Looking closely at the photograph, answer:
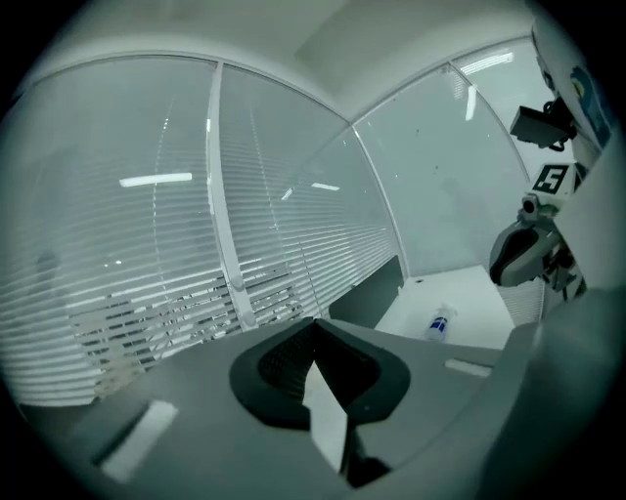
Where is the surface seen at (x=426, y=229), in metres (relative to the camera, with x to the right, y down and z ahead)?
(0.896, -0.146, 0.992)

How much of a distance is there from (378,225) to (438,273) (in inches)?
24.70

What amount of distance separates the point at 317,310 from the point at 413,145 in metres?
1.383

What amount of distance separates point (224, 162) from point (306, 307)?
545 mm

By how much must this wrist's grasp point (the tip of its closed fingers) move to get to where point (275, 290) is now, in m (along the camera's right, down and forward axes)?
(-0.118, 0.073, 0.305)

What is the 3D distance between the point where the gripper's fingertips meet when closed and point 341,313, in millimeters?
438

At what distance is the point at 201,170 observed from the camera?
1.115 feet

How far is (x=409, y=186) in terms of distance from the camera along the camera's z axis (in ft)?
3.374

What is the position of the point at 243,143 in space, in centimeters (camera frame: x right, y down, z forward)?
(-26.1, -39.2, 45.6)

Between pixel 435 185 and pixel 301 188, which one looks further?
pixel 435 185

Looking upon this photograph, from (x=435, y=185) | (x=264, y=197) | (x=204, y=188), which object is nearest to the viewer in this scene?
(x=204, y=188)

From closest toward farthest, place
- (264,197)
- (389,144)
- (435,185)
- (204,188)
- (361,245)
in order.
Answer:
(204,188), (264,197), (361,245), (435,185), (389,144)

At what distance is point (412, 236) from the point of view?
108.8cm

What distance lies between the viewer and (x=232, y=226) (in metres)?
0.381

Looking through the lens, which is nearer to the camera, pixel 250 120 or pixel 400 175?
pixel 250 120

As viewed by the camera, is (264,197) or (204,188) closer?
(204,188)

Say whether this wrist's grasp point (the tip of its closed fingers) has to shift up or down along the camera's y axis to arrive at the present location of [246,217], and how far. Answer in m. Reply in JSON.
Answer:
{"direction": "up", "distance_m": 0.144}

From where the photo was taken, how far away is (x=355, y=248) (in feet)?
2.398

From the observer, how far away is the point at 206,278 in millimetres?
304

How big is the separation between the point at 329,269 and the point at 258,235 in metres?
0.295

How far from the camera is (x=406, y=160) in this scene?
3.254 feet

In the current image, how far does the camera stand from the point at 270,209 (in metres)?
0.473

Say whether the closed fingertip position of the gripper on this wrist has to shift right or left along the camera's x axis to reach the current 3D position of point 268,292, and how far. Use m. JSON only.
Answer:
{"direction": "left", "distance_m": 0.134}

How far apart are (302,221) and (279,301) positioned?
0.981 feet

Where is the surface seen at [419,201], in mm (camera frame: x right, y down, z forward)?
(841, -364, 999)

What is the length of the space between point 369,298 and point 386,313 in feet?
0.614

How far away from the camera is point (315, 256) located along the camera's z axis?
1.796ft
